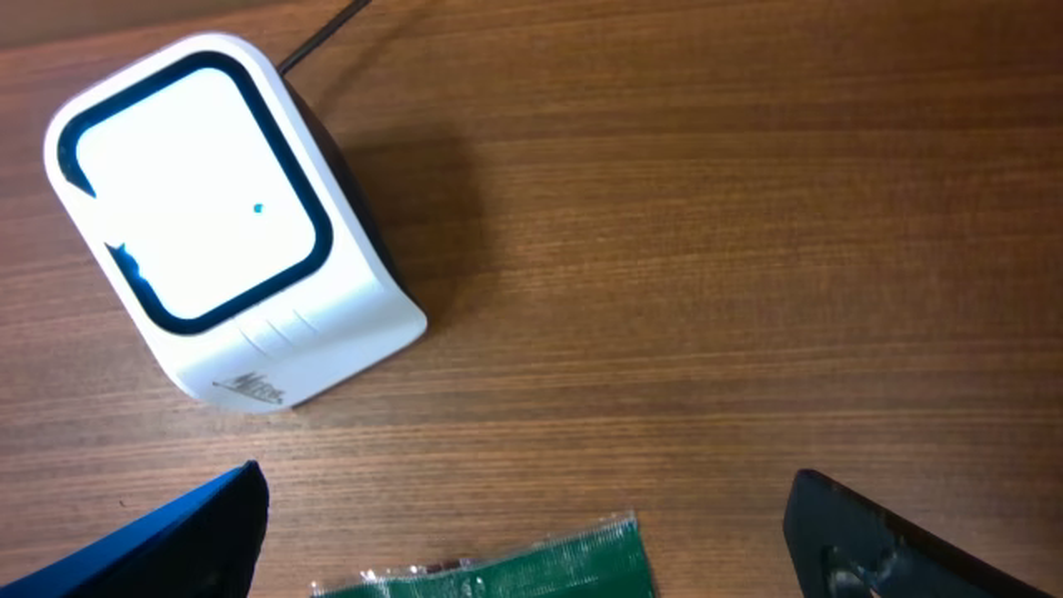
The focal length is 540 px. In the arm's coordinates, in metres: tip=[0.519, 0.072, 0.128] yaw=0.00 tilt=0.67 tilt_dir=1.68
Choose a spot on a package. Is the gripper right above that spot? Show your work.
Package: pixel (588, 563)
Going straight down, the gripper lands at: (555, 455)
Offset right in the image ~ 0.014 m
Offset up in the image ~ -0.042 m
Image right, in the arm's axes = (cos(yaw), sin(yaw)) = (cos(0.00), sin(0.00)) = (1.000, 0.000)
Image up, in the arm's axes = (-sin(yaw), cos(yaw)) = (0.000, 1.000)
Move = offset right * image right + offset up * image up = 0.014 * (1.000, 0.000) + (-0.042) * (0.000, 1.000) = (0.014, -0.042) m
New position = tip + move = (0.519, 0.072) + (0.014, -0.042) = (0.533, 0.030) m
Distance to move = sqrt(0.014**2 + (-0.042)**2) = 0.044 m
Lined up (within 0.02 m)? 0.044 >= 0.02, so no
